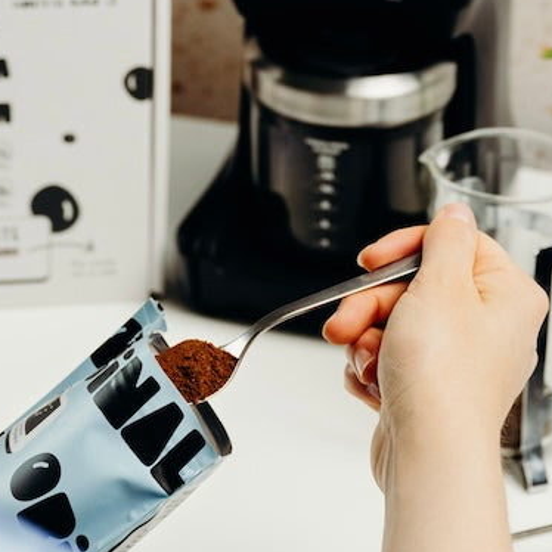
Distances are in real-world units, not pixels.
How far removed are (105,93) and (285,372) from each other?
226 mm

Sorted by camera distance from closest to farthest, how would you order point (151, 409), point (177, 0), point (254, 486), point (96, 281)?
point (151, 409), point (254, 486), point (96, 281), point (177, 0)

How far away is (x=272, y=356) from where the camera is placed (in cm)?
110

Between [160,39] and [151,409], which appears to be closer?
[151,409]

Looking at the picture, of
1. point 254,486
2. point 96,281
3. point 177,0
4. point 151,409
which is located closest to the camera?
point 151,409

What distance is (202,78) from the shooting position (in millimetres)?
1463

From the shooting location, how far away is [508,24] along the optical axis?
121cm

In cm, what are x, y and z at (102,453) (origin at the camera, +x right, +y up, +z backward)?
(-8, -8, -74)

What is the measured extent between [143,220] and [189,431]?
0.43m

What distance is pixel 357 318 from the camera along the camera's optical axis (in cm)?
83

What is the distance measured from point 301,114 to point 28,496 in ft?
1.34

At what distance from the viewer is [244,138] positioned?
1.16m

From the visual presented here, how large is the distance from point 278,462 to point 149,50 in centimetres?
29

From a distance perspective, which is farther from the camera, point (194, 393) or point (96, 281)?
point (96, 281)

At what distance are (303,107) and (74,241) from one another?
193 millimetres

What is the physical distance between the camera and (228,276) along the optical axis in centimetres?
113

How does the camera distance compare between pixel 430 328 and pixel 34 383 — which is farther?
pixel 34 383

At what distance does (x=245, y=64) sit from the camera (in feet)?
3.68

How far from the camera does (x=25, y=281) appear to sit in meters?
1.14

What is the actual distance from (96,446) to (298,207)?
1.32 feet

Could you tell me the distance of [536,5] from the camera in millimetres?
1343

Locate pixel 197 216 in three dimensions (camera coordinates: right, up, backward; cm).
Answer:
(-6, 4, -115)

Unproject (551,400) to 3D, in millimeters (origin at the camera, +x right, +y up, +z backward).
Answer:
(174, -79, -1001)
